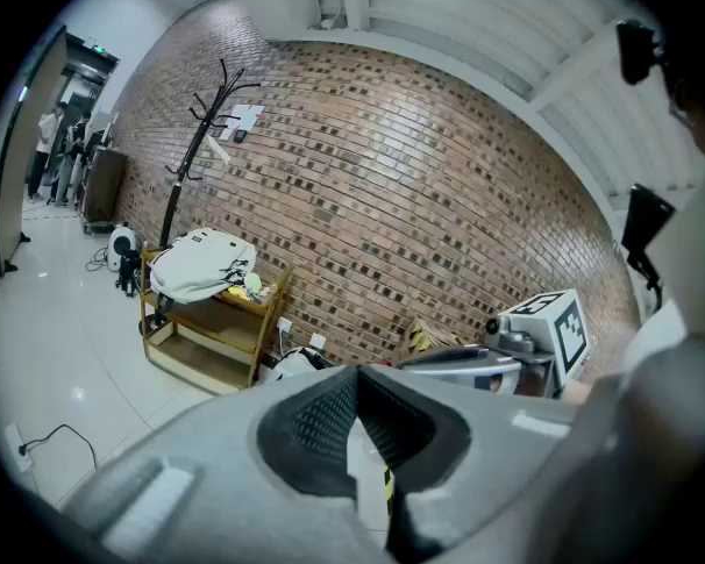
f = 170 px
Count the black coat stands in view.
Just one.
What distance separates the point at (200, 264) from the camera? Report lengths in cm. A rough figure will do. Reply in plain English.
Maybe 58 cm.
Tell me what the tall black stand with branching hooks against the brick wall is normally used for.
It is normally used for hanging up coats, hats and bags.
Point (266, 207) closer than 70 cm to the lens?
No.
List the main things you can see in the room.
There is a brick wall, a black coat stand, a wooden shelf cart with a white fabric item on top, a white box with black square markers, a power cord on the floor, and people in the background.
